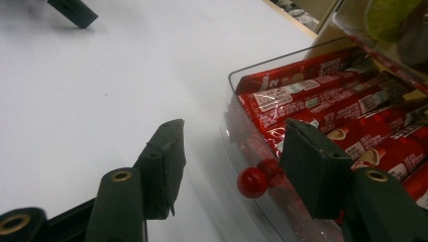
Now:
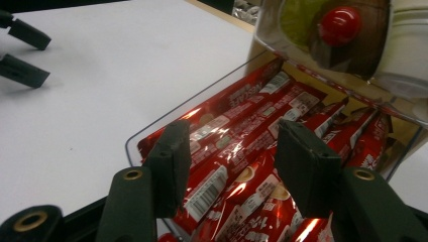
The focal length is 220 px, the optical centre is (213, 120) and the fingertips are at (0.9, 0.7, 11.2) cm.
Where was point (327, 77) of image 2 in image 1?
[410, 73]
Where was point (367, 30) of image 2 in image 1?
out of view
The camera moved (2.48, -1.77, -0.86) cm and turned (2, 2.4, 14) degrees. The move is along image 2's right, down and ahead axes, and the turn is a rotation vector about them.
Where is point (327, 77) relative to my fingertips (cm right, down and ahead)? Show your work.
In image 1: (410, 73)
Lens distortion: small
With the camera's turn undone = (410, 73) rotated by (-2, -2.4, -14) degrees = (377, 39)
Disparity in x = 377 - 327 = 50 px
Pixels from centre = 377 - 213 = 164 px
Depth = (focal length × move right - pixels from centre × move ahead) / disparity = (220 × 2.48 - 164 × (-0.86)) / 50 = (545.6 - (-141.04)) / 50 = 686.64 / 50 = 13.7 cm
Right of the camera = (x - centre x) × depth / focal length = (327 - 213) × 13.7 / 220 = 7.1 cm
Down from the camera = (y - centre y) × depth / focal length = (77 - 120) × 13.7 / 220 = -2.7 cm
From the fingertips = (right, down, depth) - fingertips = (7.1, -2.7, 13.7) - (0.9, 0.7, 11.2) = (6.2, -3.4, 2.5) cm
Between the fingers? no
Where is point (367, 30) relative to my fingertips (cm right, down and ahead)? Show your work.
In image 1: out of view, so can't triangulate
Estimated depth ≈ 10.6 cm
Right of the camera = (x - centre x) × depth / focal length = (367 - 213) × 10.6 / 220 = 7.4 cm
Down from the camera = (y - centre y) × depth / focal length = (30 - 120) × 10.6 / 220 = -4.3 cm
From the fingertips = (right, down, depth) - fingertips = (7.4, -4.3, 10.6) - (0.9, 0.7, 11.2) = (6.5, -5.0, -0.6) cm
Between the fingers? no
